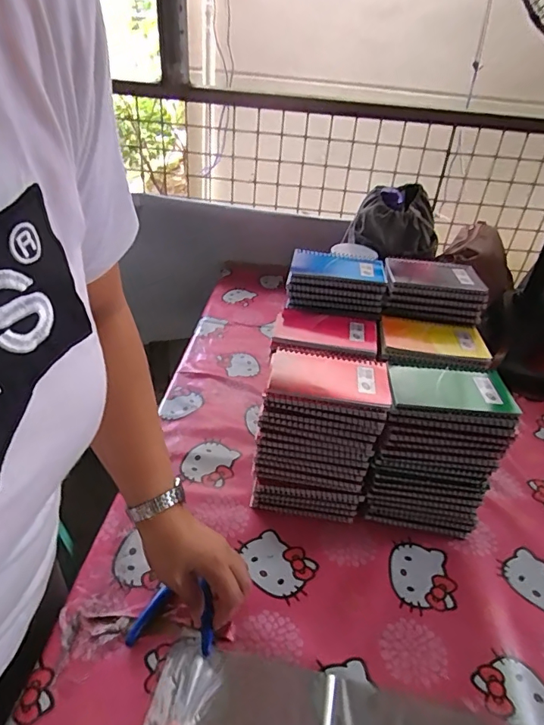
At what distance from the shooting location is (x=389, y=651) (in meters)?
0.466

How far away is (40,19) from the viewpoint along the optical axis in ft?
0.657

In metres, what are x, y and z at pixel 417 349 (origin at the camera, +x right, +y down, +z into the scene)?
(0.191, -0.017, 0.602)

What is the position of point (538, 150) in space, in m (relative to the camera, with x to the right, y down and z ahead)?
(0.602, -0.481, 1.037)

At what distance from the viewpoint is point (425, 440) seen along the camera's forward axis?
508 mm

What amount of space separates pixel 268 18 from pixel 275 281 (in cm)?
158.6

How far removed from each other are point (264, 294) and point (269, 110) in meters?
0.401

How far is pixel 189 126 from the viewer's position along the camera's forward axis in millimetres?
1042

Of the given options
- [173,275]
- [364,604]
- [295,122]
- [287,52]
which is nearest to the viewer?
[364,604]

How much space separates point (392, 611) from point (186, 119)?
1.029 m

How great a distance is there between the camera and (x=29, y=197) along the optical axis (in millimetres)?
208

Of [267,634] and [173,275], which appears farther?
[173,275]

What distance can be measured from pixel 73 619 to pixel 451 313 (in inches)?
23.15

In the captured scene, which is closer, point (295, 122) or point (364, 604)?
point (364, 604)

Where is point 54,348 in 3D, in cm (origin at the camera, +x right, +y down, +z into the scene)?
(-10.6, -0.7, 22.4)

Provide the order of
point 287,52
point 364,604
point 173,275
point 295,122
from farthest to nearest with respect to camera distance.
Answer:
point 287,52 > point 173,275 > point 295,122 > point 364,604

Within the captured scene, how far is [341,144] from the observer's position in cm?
105.2

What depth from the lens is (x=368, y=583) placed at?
0.526 meters

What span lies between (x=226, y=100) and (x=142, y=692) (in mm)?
1048

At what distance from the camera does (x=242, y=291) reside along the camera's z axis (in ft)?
3.536

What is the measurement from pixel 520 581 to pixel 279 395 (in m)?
0.366

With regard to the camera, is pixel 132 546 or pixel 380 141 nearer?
pixel 132 546

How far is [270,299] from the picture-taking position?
1.056 m
